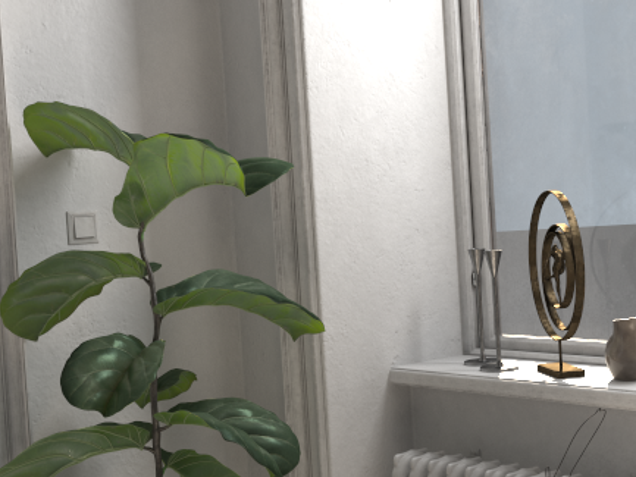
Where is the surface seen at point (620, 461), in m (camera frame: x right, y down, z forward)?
(0.66, 0.49, 2.79)

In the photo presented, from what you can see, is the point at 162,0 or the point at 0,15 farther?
the point at 162,0

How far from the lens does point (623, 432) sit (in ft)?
9.10

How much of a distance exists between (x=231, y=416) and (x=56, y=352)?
1.79 ft

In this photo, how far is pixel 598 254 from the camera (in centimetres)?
311

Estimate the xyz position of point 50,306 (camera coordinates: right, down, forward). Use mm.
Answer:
(-597, 152, 2976)

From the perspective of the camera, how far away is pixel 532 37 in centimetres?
324

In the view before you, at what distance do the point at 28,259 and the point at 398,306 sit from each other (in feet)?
3.00

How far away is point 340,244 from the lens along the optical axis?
321 centimetres

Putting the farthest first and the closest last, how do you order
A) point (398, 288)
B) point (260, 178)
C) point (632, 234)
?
1. point (398, 288)
2. point (632, 234)
3. point (260, 178)

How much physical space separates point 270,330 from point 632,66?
1.12m

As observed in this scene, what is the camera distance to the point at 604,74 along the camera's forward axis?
306 centimetres

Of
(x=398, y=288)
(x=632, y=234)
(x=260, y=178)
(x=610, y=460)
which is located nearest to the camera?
(x=260, y=178)

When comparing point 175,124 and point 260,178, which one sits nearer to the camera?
point 260,178

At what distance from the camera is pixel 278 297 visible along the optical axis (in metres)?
2.86

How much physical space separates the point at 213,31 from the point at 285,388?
3.12 feet

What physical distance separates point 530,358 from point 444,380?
26 centimetres

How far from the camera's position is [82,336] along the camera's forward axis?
3.20 m

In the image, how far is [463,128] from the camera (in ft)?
11.2

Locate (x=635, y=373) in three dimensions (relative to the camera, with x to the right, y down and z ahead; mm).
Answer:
(686, 292, 2773)

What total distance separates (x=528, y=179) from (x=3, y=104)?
4.20ft

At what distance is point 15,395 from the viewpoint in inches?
121

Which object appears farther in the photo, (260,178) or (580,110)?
(580,110)
